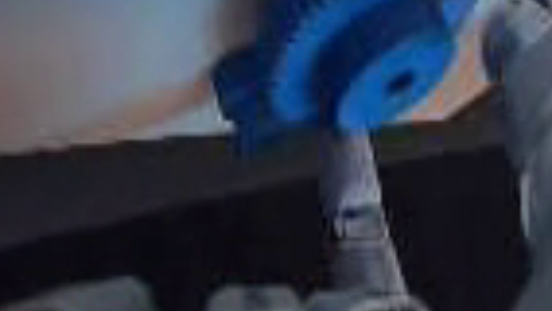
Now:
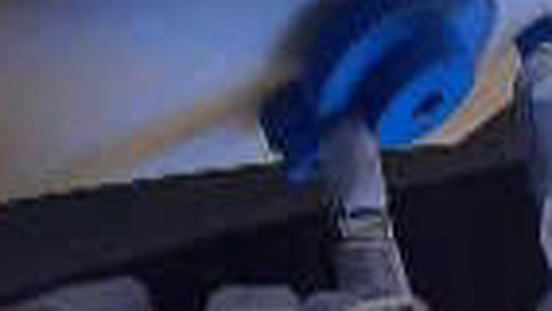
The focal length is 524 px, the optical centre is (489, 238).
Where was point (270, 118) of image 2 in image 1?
[222, 79]
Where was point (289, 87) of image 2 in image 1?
[245, 46]
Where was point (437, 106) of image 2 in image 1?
[412, 84]
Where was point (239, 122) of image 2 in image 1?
[193, 82]
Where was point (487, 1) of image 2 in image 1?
out of view
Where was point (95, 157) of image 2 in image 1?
[30, 118]
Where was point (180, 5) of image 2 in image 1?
out of view
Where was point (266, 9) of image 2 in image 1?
out of view
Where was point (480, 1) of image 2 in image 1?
out of view
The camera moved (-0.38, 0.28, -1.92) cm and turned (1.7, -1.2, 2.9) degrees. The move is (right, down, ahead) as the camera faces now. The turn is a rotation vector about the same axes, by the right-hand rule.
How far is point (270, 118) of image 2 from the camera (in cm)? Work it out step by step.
Same point in image 1: (222, 79)
Lens distortion: too large to triangulate
Estimated depth ~ 15.3 cm
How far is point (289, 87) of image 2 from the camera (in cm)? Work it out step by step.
Same point in image 1: (245, 46)
Lens distortion: too large to triangulate
Estimated depth ~ 15.1 cm
